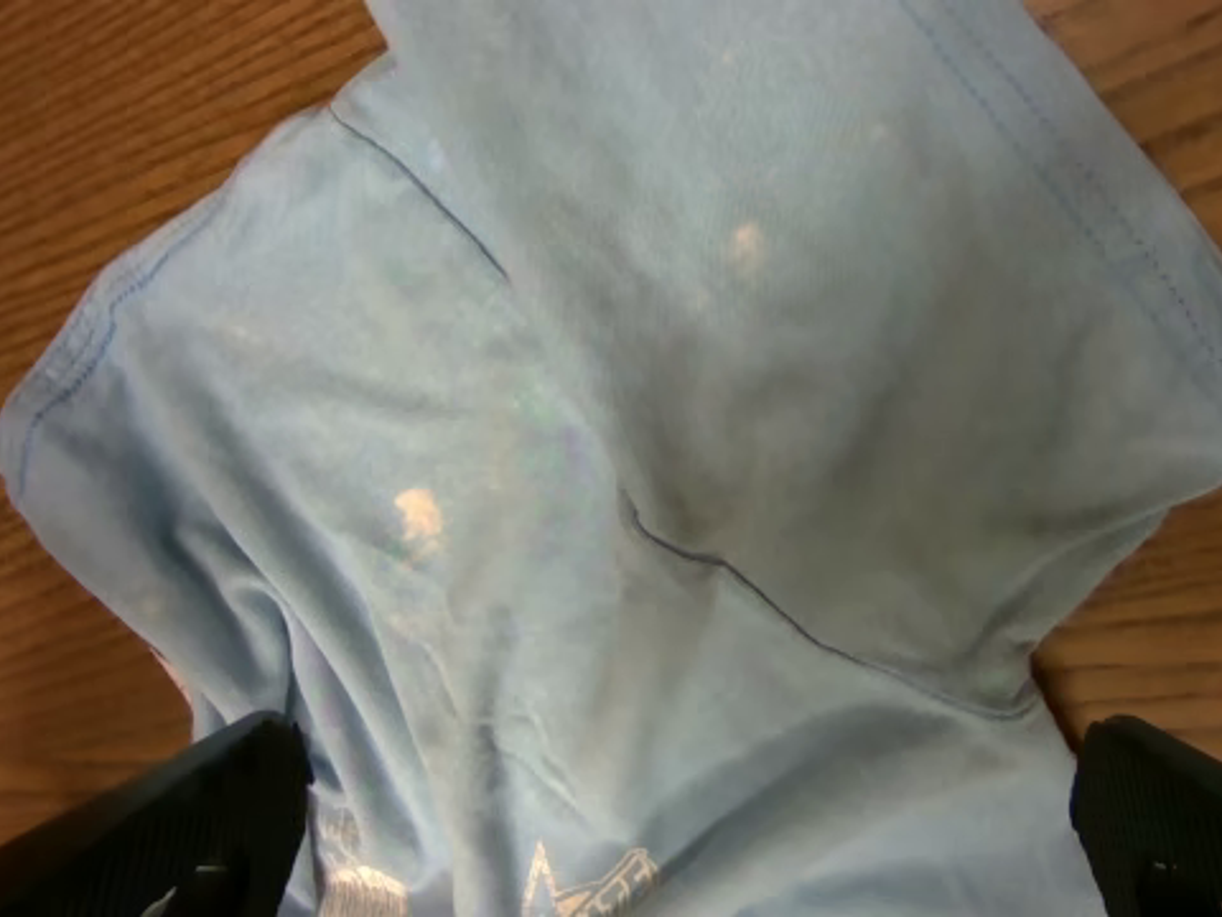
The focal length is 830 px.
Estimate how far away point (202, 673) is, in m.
0.253
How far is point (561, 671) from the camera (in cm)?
21.8
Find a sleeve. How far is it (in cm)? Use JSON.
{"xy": [902, 383], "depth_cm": 17.3}
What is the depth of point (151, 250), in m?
0.212
